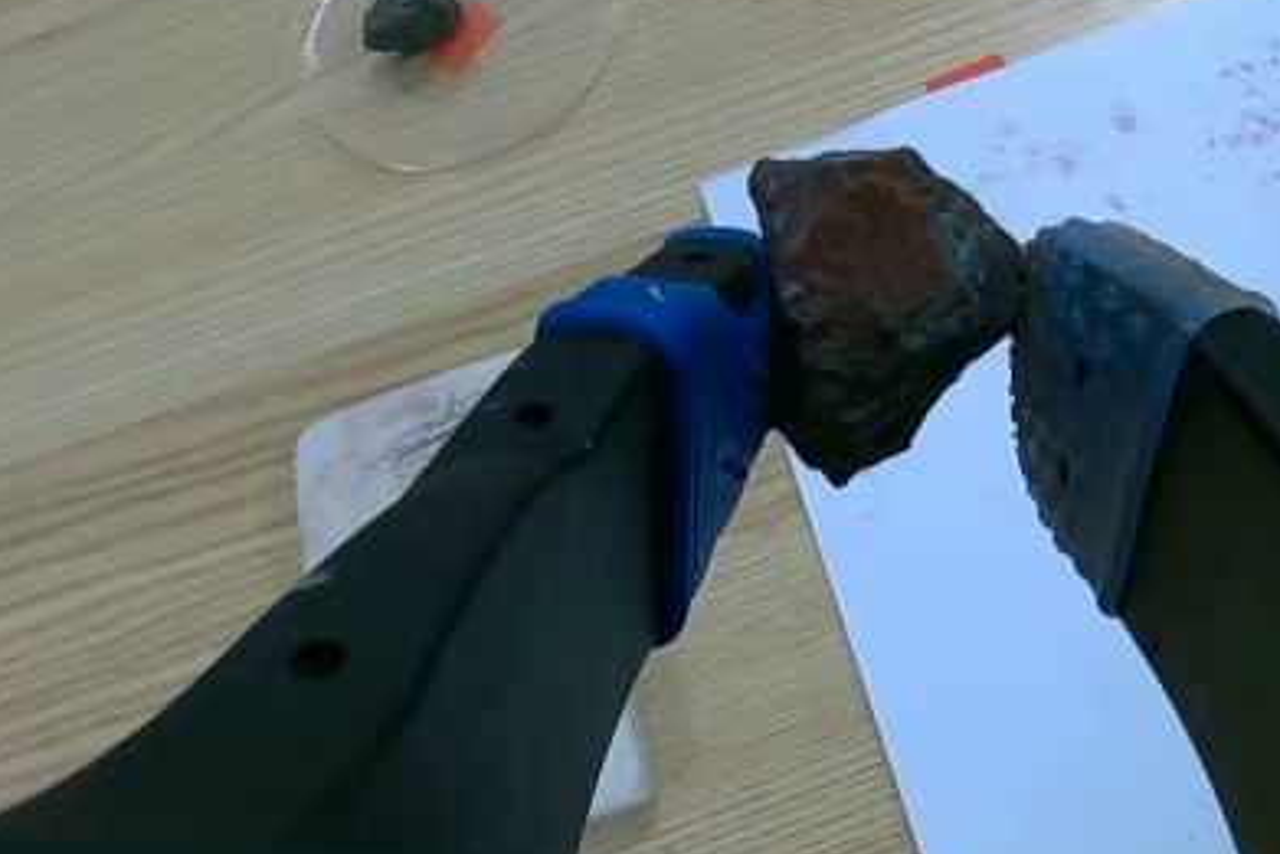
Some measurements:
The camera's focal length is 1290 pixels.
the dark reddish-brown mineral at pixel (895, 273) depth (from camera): 0.12 meters
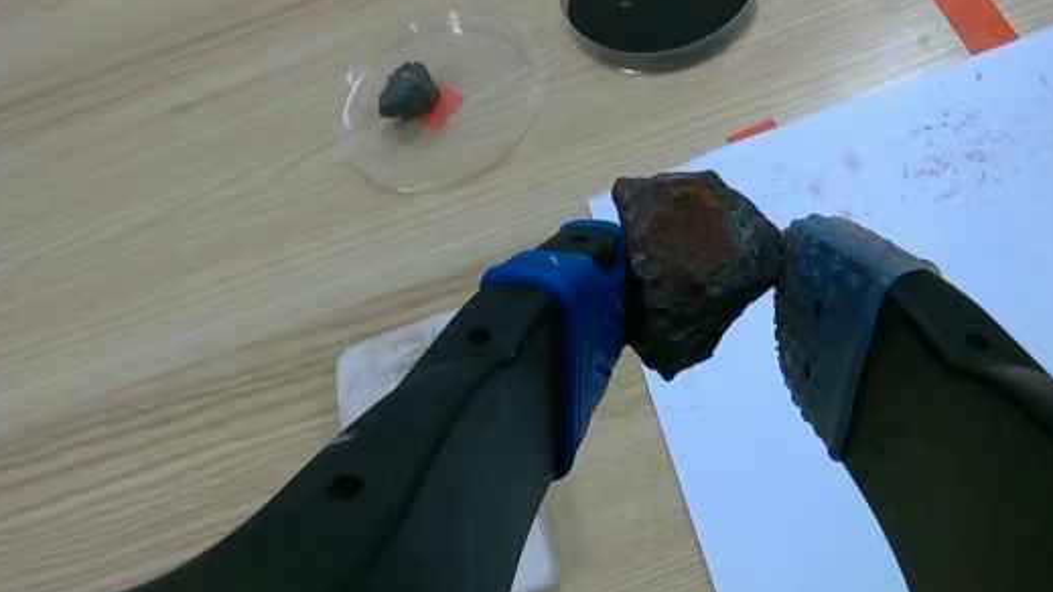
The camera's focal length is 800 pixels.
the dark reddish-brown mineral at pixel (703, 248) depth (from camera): 0.12 meters
